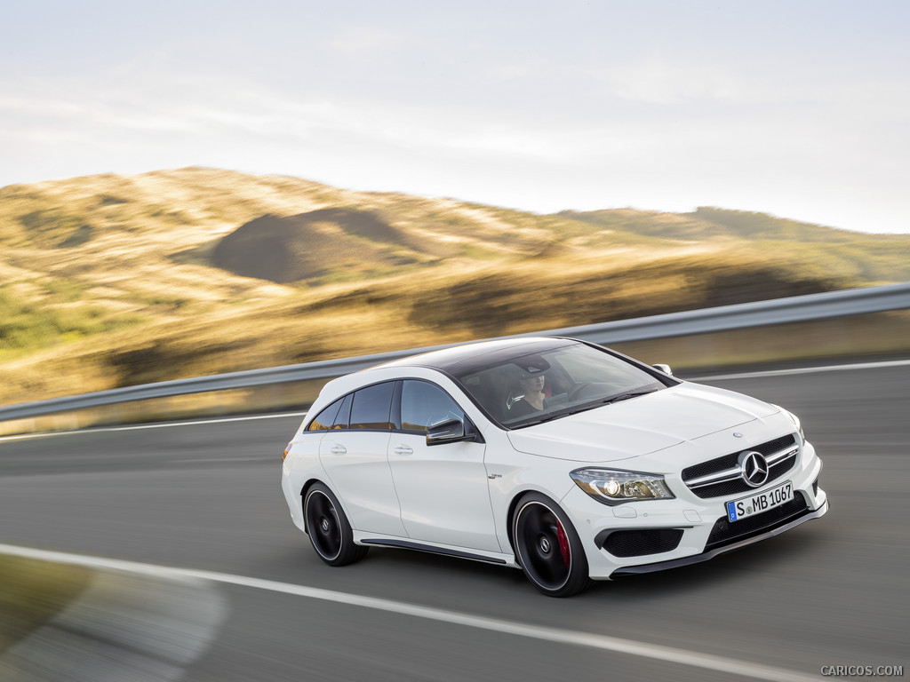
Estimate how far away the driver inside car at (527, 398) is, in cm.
665.6
